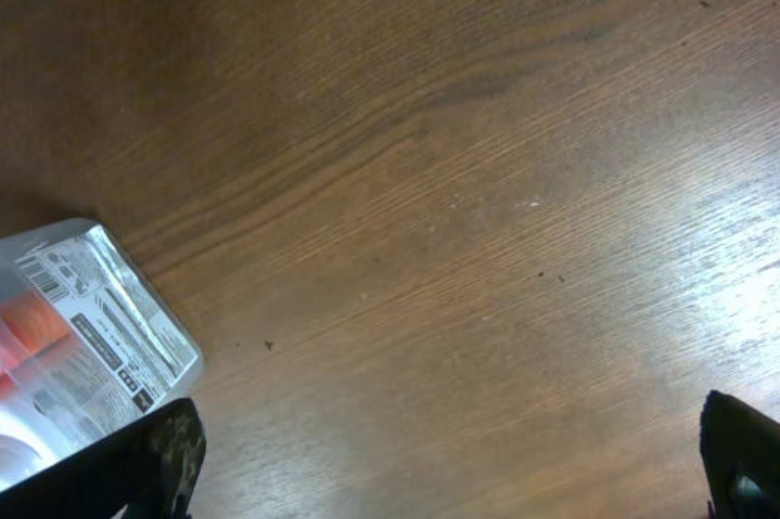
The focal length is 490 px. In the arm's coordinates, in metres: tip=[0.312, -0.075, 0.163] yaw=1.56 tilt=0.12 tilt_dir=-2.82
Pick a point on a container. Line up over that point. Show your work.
Container: pixel (82, 356)
Going straight down, the gripper lands at: (447, 213)
Offset right in the picture: about -0.161 m
Offset up in the picture: about -0.050 m
Picture right, in the arm's axes = (cos(yaw), sin(yaw)) = (cos(1.56), sin(1.56)) = (0.011, 1.000)
Picture up, in the arm's axes = (-sin(yaw), cos(yaw)) = (-1.000, 0.011)
Move = offset right * picture right + offset up * picture up = -0.161 * (0.011, 1.000) + (-0.050) * (-1.000, 0.011) = (0.048, -0.162) m
New position = tip + move = (0.312, -0.075) + (0.048, -0.162) = (0.360, -0.237) m
Length of the move = sqrt(0.048^2 + (-0.162)^2) = 0.169 m
Lined up to begin with (within 0.02 m)? 0.169 >= 0.02, so no
